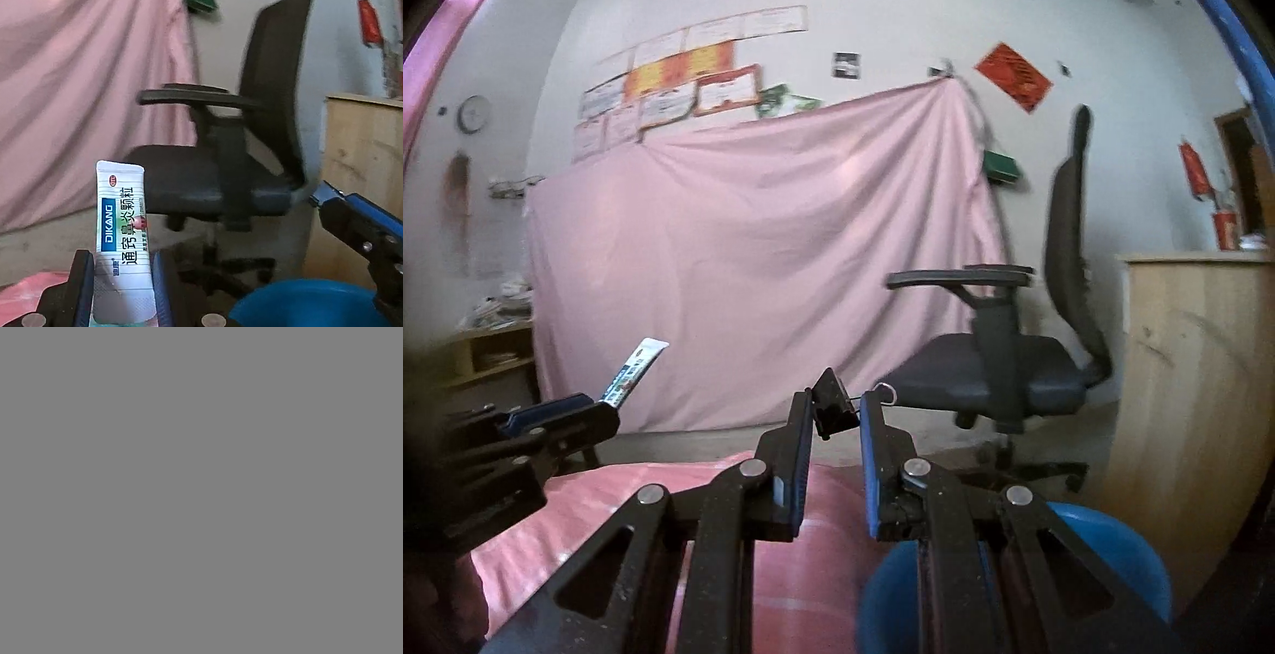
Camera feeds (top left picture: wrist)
**Question:** Does the spot at (224, 256) lie beyond 2.5 metres of the camera? Yes or no?
**Answer:** no

**Question:** Find the depth of the white sachet located at (121, 227).
**Answer:** 0.126 metres

**Question:** Which is further into the scene, the spot at (342, 178) or the spot at (346, 304)?
**Answer:** the spot at (342, 178)

